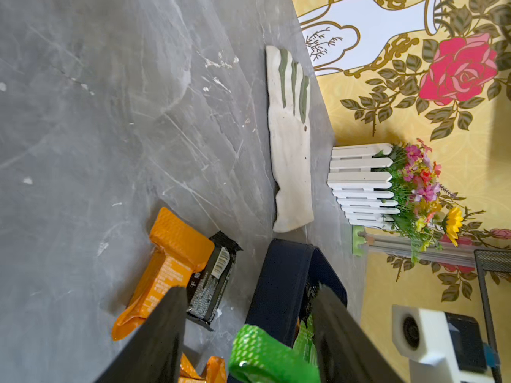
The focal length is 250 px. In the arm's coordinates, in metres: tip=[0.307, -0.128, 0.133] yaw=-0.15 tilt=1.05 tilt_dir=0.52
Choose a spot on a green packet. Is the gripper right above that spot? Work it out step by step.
Green packet: pixel (265, 354)
Going straight down, the gripper lands at: (91, 250)
Offset right in the picture: about 0.061 m
Offset up in the picture: about -0.056 m
Picture right, in the arm's axes = (cos(yaw), sin(yaw)) = (cos(-0.15), sin(-0.15)) = (0.989, -0.149)
Picture up, in the arm's axes = (-sin(yaw), cos(yaw)) = (0.149, 0.989)
Move = offset right * picture right + offset up * picture up = 0.061 * (0.989, -0.149) + (-0.056) * (0.149, 0.989) = (0.052, -0.064) m
Goal = tip + move = (0.307, -0.128) + (0.052, -0.064) = (0.359, -0.192) m
Distance to move = sqrt(0.052^2 + (-0.064)^2) = 0.082 m
Lined up (within 0.02 m)? 0.082 >= 0.02, so no
